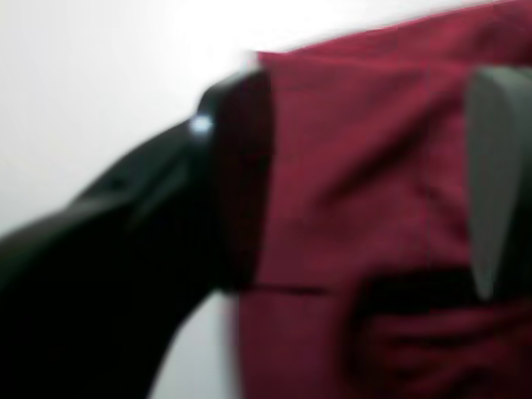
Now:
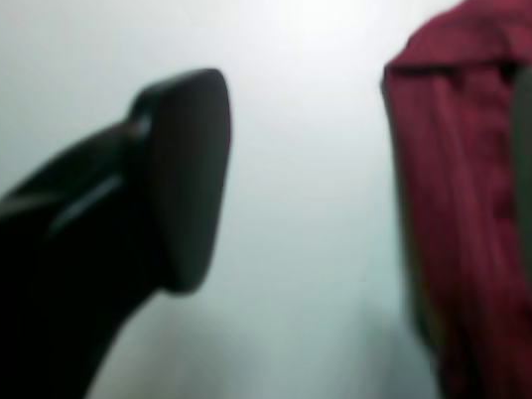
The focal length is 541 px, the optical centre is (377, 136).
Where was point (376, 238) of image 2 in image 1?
hidden
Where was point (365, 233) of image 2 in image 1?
hidden
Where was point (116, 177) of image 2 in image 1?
on the gripper
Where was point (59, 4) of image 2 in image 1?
out of view
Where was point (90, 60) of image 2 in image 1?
out of view
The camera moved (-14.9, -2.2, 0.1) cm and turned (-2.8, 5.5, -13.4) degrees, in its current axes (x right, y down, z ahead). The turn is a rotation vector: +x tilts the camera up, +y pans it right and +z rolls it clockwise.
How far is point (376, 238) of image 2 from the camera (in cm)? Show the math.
Match in image 1: hidden, so can't triangulate
Depth ≈ 20.2 cm
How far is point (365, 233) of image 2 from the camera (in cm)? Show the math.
Match in image 1: hidden, so can't triangulate
Depth ≈ 20.2 cm
